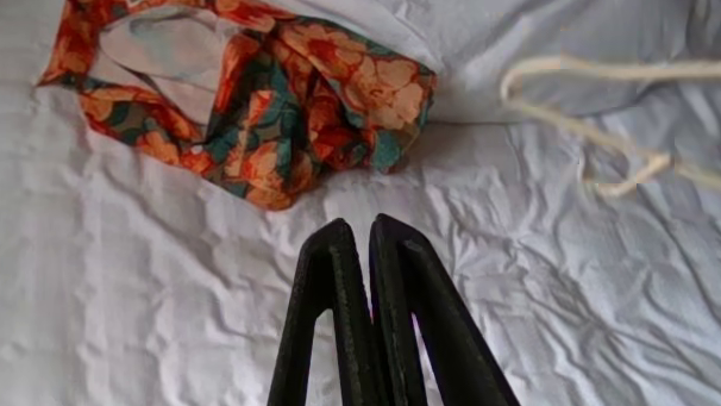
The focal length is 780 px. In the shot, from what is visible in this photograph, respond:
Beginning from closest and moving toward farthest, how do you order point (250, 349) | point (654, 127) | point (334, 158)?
point (250, 349), point (334, 158), point (654, 127)

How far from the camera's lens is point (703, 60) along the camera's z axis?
1027mm

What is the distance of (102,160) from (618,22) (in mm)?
603

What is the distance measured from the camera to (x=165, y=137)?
0.838 metres

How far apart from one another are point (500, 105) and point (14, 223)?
0.557 m

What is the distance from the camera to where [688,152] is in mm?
949

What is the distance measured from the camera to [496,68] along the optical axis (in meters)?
0.901

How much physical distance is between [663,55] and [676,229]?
0.229 meters

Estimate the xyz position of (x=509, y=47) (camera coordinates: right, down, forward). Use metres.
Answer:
(0.163, -0.172, 0.895)

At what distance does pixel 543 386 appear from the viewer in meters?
0.698

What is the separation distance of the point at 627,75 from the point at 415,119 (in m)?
0.285

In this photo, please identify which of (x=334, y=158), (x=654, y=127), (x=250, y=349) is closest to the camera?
(x=250, y=349)

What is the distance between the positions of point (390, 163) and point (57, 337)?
0.386 metres

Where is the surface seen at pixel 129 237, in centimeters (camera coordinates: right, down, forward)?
(-23.6, 3.5, 76.0)

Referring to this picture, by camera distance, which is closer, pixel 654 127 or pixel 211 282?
pixel 211 282

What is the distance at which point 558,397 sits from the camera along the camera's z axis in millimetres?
691

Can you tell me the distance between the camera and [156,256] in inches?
29.44

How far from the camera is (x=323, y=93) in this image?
81.9 cm

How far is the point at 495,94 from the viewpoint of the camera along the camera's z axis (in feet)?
3.003

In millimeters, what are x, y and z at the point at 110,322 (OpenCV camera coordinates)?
(-234, 110, 687)

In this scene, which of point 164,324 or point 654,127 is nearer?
point 164,324

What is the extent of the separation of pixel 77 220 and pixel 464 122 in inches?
18.05

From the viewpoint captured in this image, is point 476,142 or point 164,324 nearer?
point 164,324
